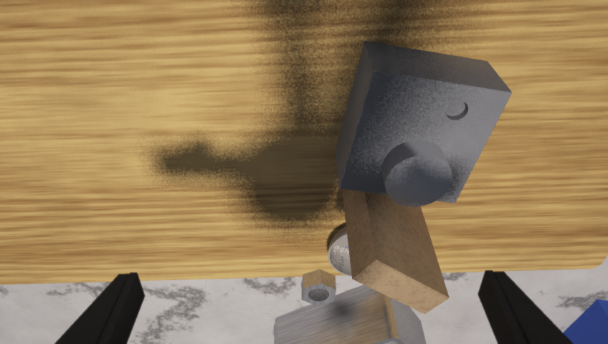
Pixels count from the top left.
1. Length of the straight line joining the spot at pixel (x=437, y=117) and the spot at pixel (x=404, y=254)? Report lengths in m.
about 0.074 meters
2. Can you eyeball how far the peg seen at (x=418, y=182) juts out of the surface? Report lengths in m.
about 0.013 meters
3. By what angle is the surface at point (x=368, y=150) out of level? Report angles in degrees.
about 0°
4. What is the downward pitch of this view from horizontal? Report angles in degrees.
about 52°
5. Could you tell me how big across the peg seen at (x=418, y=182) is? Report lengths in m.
about 0.034 meters
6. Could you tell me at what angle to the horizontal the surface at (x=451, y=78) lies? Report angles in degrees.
about 90°
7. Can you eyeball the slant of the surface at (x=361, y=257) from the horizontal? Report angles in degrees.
about 90°
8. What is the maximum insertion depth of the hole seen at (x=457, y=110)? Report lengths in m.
about 0.004 meters
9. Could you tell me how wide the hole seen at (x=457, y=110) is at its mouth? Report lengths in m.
about 0.011 meters
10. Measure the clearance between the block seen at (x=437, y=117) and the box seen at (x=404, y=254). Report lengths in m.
about 0.005 meters
